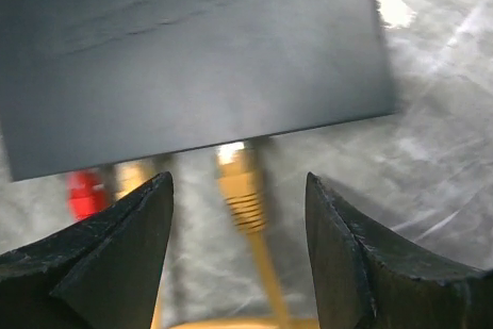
1. How far is the switch from the end of the gripper fingers (cm)? No need to be exact.
About 6 cm
2. How far is the red plug at [83, 193] from the end of the gripper fingers (cm)? No need to be exact.
About 7 cm
3. What's the z-distance of the yellow plug at [244, 185] from the camera (cm)? No need to be exact.
About 15 cm
